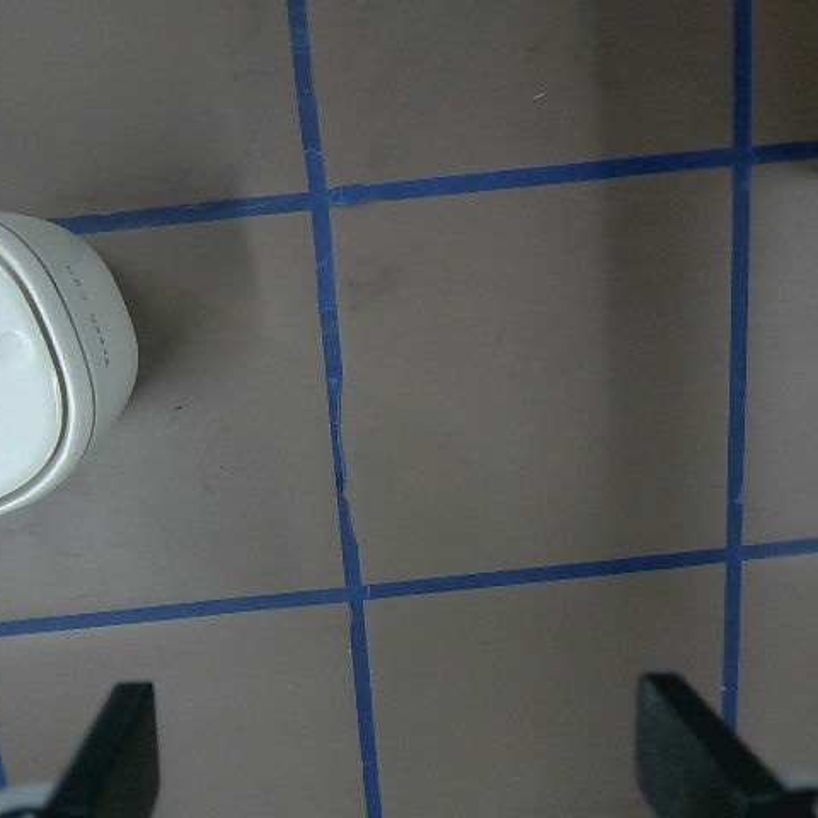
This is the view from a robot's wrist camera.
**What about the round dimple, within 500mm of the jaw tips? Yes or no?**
yes

